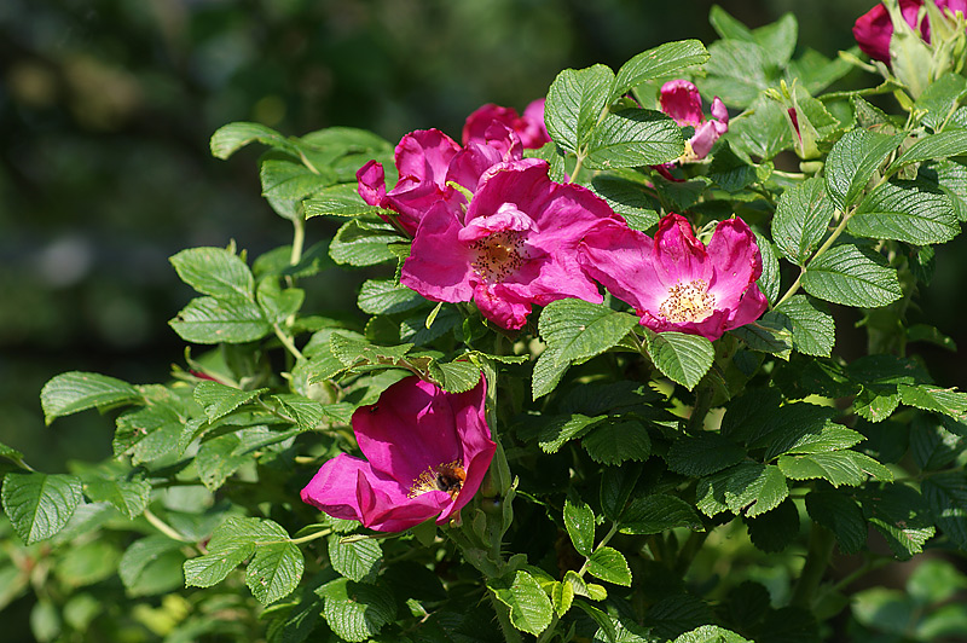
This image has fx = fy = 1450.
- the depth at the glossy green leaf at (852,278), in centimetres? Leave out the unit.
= 52.7
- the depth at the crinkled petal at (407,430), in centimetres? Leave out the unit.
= 54.0
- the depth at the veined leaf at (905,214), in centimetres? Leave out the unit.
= 53.3
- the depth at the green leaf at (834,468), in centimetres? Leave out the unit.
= 50.3
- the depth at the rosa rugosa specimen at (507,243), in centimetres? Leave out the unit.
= 53.0
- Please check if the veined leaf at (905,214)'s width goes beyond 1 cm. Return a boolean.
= True
